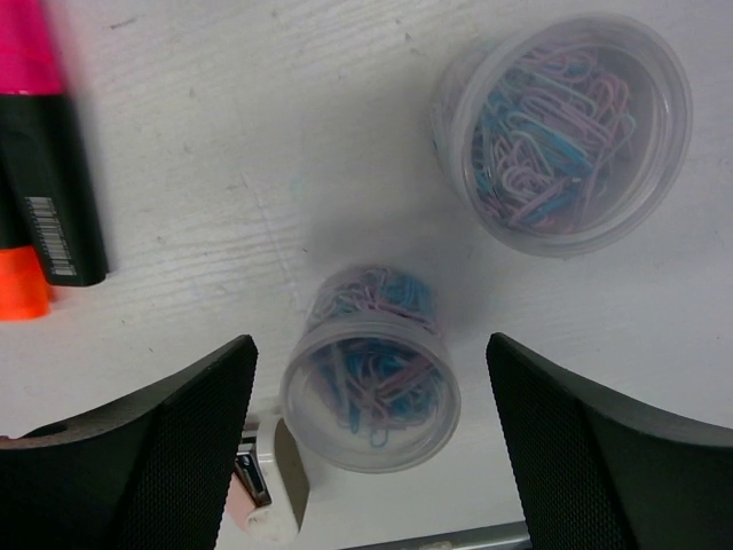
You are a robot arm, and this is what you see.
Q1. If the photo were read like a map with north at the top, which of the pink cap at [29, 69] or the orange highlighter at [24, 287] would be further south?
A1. the orange highlighter

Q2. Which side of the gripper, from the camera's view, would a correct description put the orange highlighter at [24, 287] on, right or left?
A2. left

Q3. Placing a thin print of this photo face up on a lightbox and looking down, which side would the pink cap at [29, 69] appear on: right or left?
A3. left

